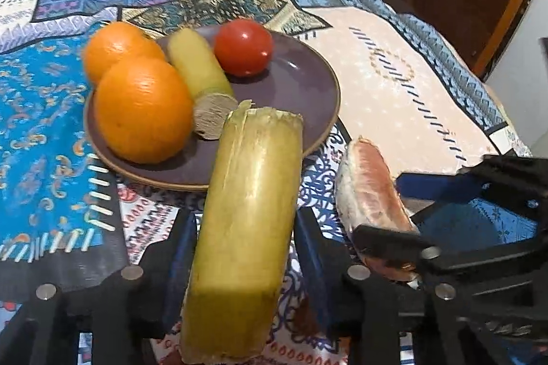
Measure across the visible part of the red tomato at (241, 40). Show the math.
Physical size ≈ 4.9 cm
Edges: (233, 20), (255, 76)
Size in the image = √((255 - 233)² + (76 - 20)²) = 60 px
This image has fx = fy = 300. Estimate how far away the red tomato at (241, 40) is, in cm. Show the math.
Depth = focal length × physical size / size in the image = 300 × 4.9 / 60 = 24.5 cm
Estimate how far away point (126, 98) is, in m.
0.151
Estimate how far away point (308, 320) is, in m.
0.135
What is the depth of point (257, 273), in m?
0.093
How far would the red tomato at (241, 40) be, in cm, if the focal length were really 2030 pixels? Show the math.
Depth = focal length × physical size / size in the image = 2030 × 4.9 / 60 = 165.8 cm
